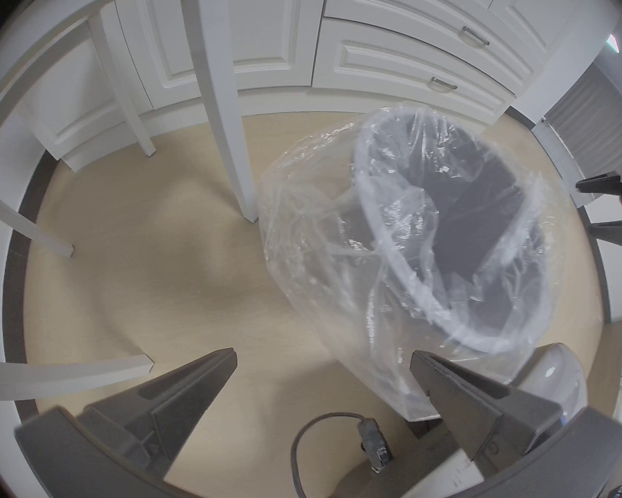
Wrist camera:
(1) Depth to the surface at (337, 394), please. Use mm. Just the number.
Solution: 266
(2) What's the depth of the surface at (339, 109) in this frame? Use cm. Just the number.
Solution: 50.1
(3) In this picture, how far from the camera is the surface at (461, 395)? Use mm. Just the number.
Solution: 44
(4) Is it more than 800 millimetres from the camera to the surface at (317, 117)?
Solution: Nope
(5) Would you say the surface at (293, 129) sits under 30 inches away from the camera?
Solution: Yep
